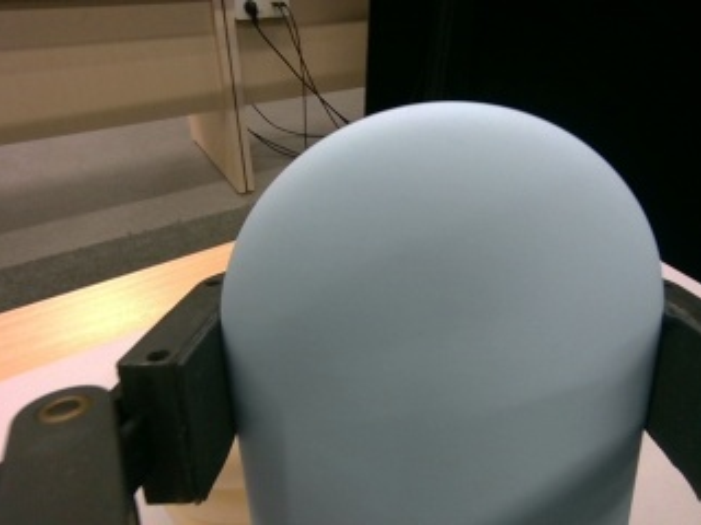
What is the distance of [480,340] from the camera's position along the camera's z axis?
0.070 meters

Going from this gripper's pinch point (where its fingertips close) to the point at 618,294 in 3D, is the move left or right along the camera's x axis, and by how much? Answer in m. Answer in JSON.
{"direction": "right", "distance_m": 0.023}

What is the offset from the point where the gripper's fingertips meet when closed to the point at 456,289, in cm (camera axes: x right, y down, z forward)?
(-0.4, -0.4, -4.3)

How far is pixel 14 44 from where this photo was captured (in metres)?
1.245

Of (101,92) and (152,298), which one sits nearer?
(152,298)

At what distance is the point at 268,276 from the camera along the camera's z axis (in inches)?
3.00

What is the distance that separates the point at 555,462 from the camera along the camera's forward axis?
2.83 inches

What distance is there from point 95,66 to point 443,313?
5.123 ft

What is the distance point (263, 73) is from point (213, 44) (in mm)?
175

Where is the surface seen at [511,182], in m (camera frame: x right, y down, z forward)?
(0.025, -0.012, 0.072)

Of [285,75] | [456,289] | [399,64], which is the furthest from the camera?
[285,75]

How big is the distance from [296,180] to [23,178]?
7.134 ft

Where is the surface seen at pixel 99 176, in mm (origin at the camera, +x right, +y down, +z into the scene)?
(-950, -330, 1895)

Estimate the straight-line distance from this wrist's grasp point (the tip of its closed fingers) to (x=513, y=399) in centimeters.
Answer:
4.4

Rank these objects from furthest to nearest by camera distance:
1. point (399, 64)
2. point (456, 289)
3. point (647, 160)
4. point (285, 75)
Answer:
point (285, 75), point (399, 64), point (647, 160), point (456, 289)

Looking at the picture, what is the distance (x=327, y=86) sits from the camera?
5.684ft

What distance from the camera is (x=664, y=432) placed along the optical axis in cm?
7.7

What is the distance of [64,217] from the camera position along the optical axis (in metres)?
1.664

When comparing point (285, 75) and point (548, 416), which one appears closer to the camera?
point (548, 416)

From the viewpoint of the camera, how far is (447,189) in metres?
0.072

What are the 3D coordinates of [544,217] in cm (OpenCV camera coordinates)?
(3.0, -0.7, 7.1)

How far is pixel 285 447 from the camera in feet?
0.260

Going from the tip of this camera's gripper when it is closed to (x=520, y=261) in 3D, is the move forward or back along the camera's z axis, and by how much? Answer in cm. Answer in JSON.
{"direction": "back", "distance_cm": 4.3}

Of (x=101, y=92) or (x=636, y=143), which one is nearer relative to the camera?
(x=636, y=143)

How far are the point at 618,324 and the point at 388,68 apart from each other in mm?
1465

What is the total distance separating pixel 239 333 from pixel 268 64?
65.16 inches

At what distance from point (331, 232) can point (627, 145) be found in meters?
1.133
